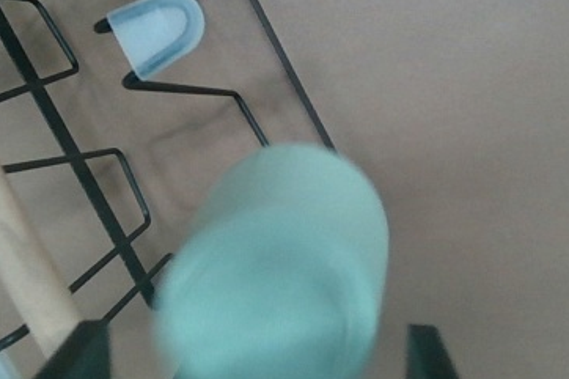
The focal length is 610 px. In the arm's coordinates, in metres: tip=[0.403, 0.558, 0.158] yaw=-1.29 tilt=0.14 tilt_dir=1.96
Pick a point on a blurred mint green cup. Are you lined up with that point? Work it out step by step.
Blurred mint green cup: at (275, 290)
Where the gripper would land: (262, 346)
Gap right in the image ≈ 0.003 m
Gap up in the image ≈ 0.015 m
Image right, in the arm's axes = (cos(yaw), sin(yaw)) = (cos(-1.29), sin(-1.29)) = (0.277, -0.961)
Image up, in the arm's axes = (-sin(yaw), cos(yaw)) = (0.961, 0.277)
Move = gap right · image right + gap up · image up = 0.003 · (0.277, -0.961) + 0.015 · (0.961, 0.277) = (0.015, 0.001) m
New position = tip + move = (0.403, 0.558) + (0.015, 0.001) = (0.418, 0.559) m
Distance to move = √(0.015² + 0.001²) = 0.015 m
Lined up (within 0.02 m)? 0.015 < 0.02, so yes
